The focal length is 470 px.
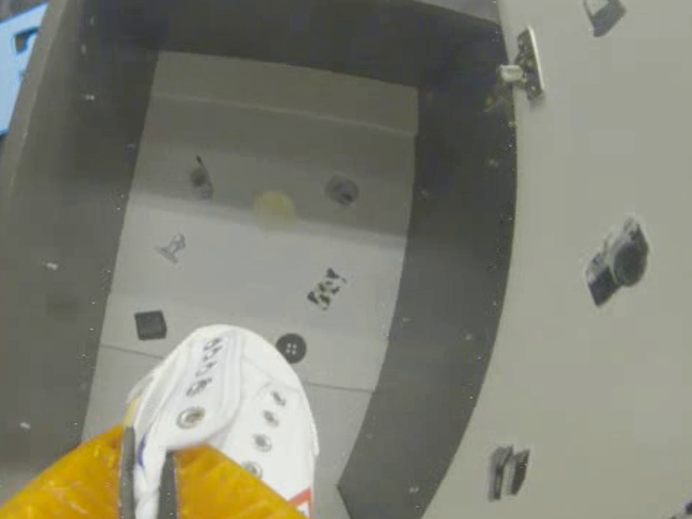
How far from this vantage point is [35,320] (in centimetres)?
32.2

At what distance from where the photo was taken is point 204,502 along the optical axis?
0.098 metres

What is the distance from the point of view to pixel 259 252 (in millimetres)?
554

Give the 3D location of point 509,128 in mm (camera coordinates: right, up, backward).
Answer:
(145, 113, -355)

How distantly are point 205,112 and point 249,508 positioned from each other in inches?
21.70

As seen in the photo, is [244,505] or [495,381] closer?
[244,505]

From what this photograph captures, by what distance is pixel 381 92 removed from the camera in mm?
591

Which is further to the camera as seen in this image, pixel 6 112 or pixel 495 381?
pixel 6 112

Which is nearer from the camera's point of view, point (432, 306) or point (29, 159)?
point (29, 159)

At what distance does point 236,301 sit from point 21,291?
27.9 centimetres

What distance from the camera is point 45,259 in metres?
0.325

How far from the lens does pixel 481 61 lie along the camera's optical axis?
0.397 m

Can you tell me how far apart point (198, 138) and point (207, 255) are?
0.167 m

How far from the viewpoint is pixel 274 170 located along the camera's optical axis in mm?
562

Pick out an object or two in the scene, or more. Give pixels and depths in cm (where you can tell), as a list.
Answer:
- white shoe (234,410)
- cabinet door (646,295)
- dark shoe cabinet (51,223): 32.5 cm

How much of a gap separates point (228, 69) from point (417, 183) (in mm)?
293

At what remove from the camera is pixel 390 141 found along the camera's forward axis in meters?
0.592

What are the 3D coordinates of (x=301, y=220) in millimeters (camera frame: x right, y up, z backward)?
(-53, 54, -565)
